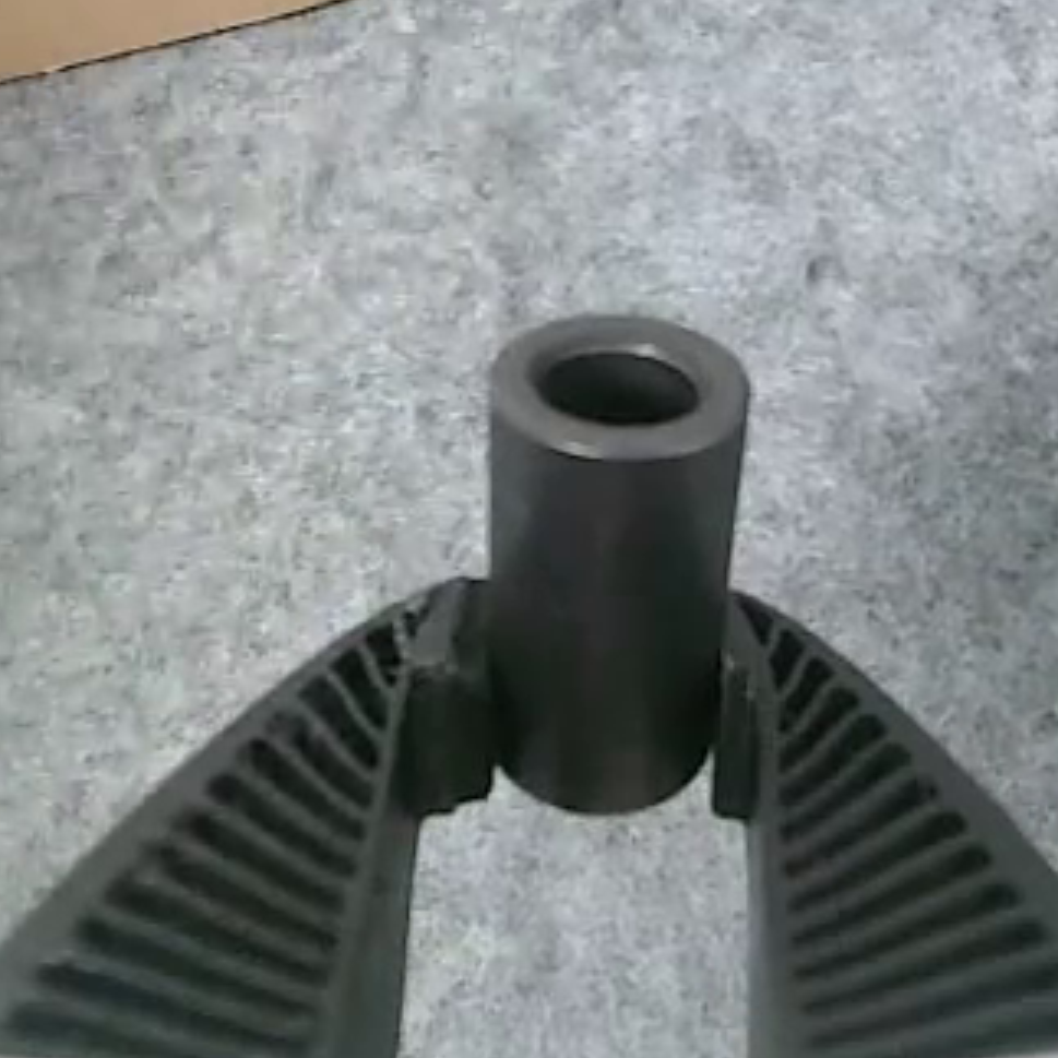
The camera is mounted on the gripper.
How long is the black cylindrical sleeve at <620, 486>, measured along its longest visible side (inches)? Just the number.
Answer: 1.7
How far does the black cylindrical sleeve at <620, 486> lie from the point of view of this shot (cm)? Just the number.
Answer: 10.8
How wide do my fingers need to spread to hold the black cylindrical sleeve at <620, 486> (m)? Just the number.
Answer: 0.019
